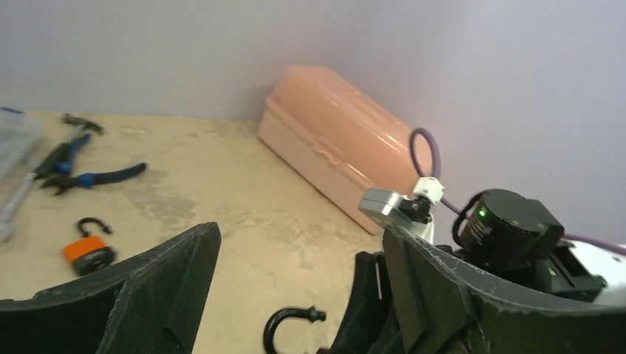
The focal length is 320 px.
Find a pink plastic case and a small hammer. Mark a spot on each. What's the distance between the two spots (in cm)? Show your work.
Pink plastic case: pixel (333, 134), depth ≈ 71.1 cm
Small hammer: pixel (83, 125), depth ≈ 56.7 cm
Difference in the image plane ≈ 45.8 cm
Depth difference = 71.1 − 56.7 = 14.4 cm
Straight-line distance = √(difference in the image plane² + depth difference²) = √(45.8² + 14.4²) = 48.0 cm
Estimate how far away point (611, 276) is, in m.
0.31
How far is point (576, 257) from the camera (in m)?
0.32
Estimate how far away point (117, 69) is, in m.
0.59
